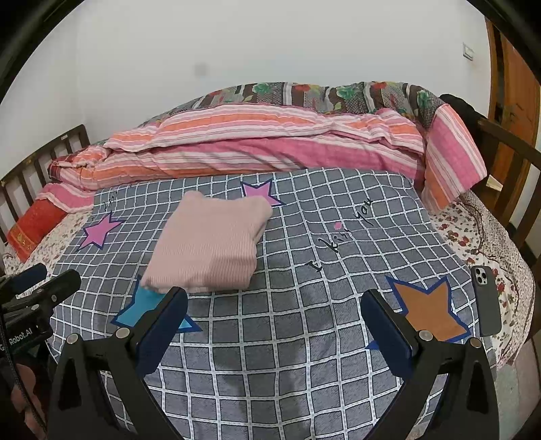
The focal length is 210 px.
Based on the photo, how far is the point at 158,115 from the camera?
0.65m

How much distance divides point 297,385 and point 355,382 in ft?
0.24

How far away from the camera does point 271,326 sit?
0.25 meters

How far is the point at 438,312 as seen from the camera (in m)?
0.23

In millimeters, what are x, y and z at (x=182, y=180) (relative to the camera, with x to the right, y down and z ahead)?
(-264, -144, 542)

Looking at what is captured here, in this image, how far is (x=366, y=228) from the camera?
401 millimetres

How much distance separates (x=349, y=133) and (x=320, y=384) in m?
0.55

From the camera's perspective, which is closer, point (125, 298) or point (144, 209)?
point (125, 298)

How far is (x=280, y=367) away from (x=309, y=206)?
1.114 feet

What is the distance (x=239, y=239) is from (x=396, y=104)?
0.59 metres

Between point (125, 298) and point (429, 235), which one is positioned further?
point (429, 235)

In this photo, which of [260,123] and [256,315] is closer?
[256,315]

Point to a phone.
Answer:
(487, 301)

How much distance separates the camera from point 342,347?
0.731ft

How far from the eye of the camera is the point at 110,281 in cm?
30.7

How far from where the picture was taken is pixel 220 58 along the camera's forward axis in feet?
1.83

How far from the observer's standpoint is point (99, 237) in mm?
416

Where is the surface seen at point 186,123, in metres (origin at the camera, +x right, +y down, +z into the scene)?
(-0.265, -0.321, 0.525)
